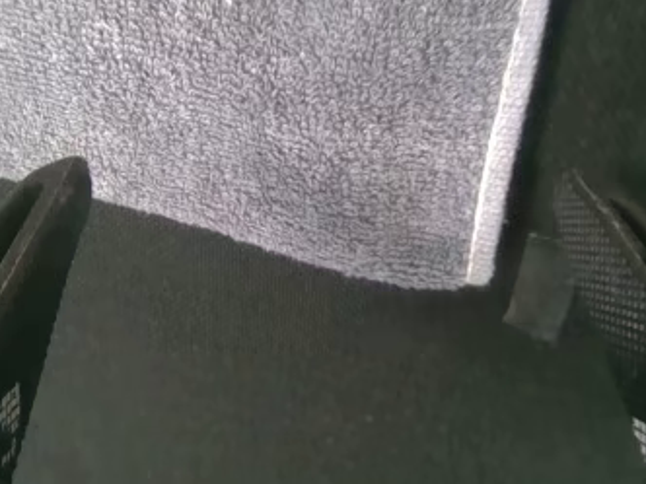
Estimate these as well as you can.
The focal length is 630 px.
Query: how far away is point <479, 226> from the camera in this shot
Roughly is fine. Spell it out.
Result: Sixteen centimetres
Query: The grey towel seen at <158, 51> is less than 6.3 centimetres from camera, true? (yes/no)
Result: No
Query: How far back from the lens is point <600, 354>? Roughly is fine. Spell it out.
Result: Seventeen centimetres
